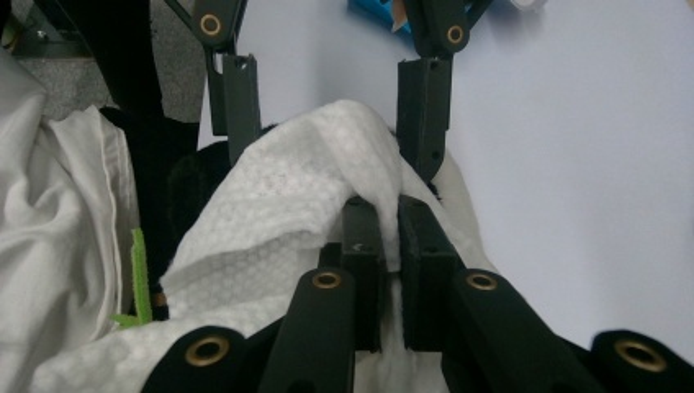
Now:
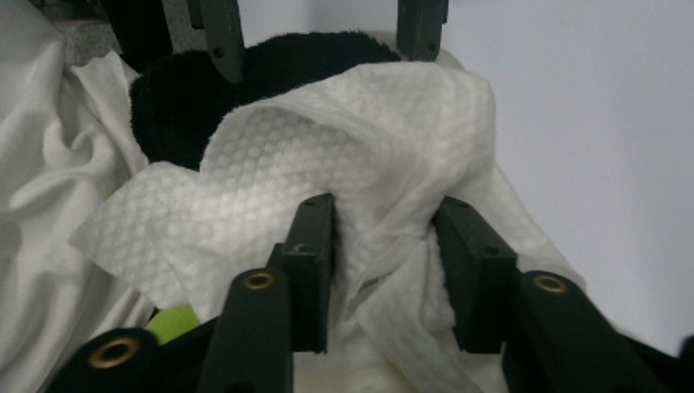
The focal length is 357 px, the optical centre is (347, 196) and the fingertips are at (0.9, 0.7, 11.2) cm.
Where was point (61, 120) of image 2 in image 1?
[28, 177]
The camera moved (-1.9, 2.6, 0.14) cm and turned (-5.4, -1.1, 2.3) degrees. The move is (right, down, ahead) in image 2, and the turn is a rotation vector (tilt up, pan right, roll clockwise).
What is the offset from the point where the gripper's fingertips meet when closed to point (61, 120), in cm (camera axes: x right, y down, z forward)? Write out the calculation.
Match in image 1: (28, 177)
Lens distortion: small
Without the rotation = (28, 177) rotated by (5.4, 1.1, -2.3) degrees = (37, 156)
Parallax in y = 156 − 120 = 36 px
Pixels from centre = 156 − 196 = -40 px
Depth = (focal length × move down − pixels from centre × move ahead) / parallax = (357 × 2.6 − (-40) × 0.14) / 36 = (928.2 − (-5.6)) / 36 = 933.8 / 36 = 25.9 cm
Right of the camera ≈ -21.0 cm
Down from the camera ≈ -5.6 cm
Offset = (right, down, depth) − fingertips = (-21.0, -5.6, 25.9) − (0.9, 0.7, 11.2) = (-21.9, -6.3, 14.7) cm
If I closed now, would that point be between the fingertips? no
